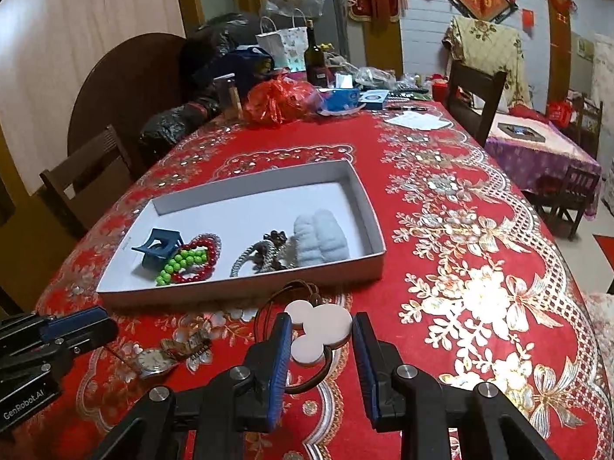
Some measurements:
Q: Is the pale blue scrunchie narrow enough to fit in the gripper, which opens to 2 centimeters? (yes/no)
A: No
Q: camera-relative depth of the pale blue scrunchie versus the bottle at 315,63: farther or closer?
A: Closer
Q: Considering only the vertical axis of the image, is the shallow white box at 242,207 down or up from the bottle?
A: Down
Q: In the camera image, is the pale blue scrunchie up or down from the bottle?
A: Down
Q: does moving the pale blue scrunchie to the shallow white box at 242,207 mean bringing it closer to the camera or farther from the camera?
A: Farther
